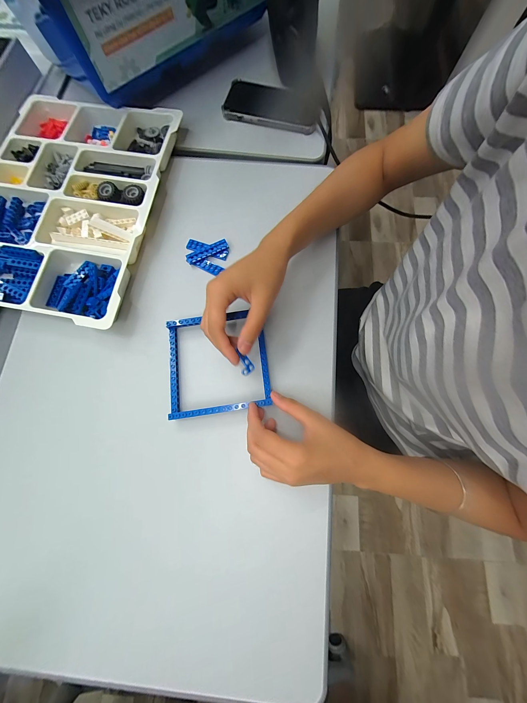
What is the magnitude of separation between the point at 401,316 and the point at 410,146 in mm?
210

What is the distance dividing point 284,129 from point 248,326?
1.281 ft

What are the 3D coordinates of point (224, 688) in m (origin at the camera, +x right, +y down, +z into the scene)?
(-0.040, 0.349, 0.247)

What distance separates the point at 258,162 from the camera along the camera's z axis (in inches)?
15.74

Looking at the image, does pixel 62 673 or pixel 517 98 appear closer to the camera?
pixel 517 98

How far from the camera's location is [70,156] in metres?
0.38

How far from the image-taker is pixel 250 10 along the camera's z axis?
417mm

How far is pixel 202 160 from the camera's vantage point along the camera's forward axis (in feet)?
1.30

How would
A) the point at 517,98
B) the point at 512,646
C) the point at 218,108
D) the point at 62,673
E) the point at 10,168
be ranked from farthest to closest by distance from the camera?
the point at 512,646 > the point at 218,108 > the point at 10,168 > the point at 62,673 > the point at 517,98

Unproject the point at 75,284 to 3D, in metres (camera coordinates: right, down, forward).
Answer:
(-0.259, -0.092, 0.329)

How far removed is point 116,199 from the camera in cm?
34.2

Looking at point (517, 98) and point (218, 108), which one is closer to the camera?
point (517, 98)

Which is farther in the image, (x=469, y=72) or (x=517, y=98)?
(x=469, y=72)

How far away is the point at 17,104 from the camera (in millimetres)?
392

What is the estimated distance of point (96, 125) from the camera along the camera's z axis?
1.337ft

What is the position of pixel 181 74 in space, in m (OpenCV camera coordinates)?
(-0.144, -0.485, 0.417)

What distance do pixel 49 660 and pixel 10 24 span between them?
3.405 feet

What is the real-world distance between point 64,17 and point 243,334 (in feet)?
1.47

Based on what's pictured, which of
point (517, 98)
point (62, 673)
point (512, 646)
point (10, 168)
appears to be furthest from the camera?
point (512, 646)

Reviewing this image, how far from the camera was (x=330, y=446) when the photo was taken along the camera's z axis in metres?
0.24

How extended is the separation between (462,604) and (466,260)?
1.10 meters

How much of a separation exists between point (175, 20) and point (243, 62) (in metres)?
0.18

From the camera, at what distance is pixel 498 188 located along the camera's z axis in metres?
0.20
